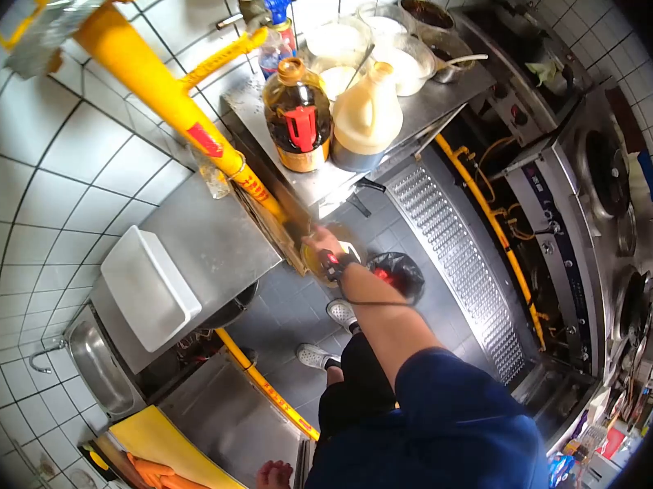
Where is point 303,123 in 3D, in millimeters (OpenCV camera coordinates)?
(-32, -176, 332)

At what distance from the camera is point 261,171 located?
824 millimetres

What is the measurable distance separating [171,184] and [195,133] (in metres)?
0.306

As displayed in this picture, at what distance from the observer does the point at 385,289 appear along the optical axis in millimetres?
452

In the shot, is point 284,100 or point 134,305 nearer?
point 284,100

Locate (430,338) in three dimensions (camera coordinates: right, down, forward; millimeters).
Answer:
(151, 134, 320)

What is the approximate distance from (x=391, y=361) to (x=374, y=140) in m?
0.341

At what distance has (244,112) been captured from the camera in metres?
0.536

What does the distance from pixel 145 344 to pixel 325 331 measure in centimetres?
96.3

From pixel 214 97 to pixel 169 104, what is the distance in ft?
1.263

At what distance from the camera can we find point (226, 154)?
0.416 m

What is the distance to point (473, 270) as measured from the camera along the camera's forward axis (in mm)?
1284

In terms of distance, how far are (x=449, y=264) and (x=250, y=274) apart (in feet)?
3.744

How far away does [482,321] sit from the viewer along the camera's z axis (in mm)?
1271

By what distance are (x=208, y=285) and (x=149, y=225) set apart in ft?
0.814

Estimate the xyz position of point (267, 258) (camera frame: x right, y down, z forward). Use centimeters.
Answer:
(-12.7, 3.0, 53.2)

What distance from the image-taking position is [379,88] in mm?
287

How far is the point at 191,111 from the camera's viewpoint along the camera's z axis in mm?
270

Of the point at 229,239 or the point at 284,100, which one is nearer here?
the point at 284,100

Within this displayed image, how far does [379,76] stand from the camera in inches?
10.64
